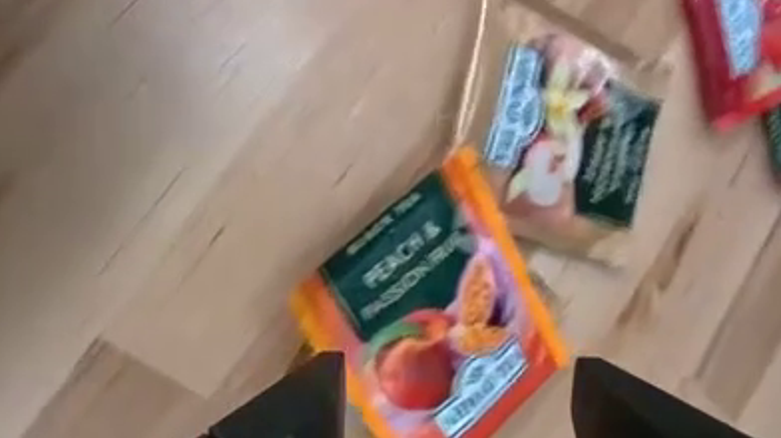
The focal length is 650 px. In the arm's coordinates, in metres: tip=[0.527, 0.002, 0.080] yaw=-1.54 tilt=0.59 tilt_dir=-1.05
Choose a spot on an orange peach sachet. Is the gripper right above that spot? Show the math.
Orange peach sachet: at (431, 319)
Going straight down, the gripper lands at: (331, 334)
Offset right in the picture ≈ 0.025 m
Offset up in the picture ≈ 0.002 m
Picture right, in the arm's axes = (cos(yaw), sin(yaw)) = (cos(-1.54), sin(-1.54)) = (0.031, -1.000)
Picture up, in the arm's axes = (-sin(yaw), cos(yaw)) = (1.000, 0.031)
Move = offset right × picture right + offset up × picture up = 0.025 × (0.031, -1.000) + 0.002 × (1.000, 0.031) = (0.003, -0.025) m
New position = tip + move = (0.527, 0.002) + (0.003, -0.025) = (0.530, -0.023) m
Length of the move = √(0.003² + (-0.025)²) = 0.025 m
Lined up (within 0.02 m)? 0.025 ≥ 0.02, so no
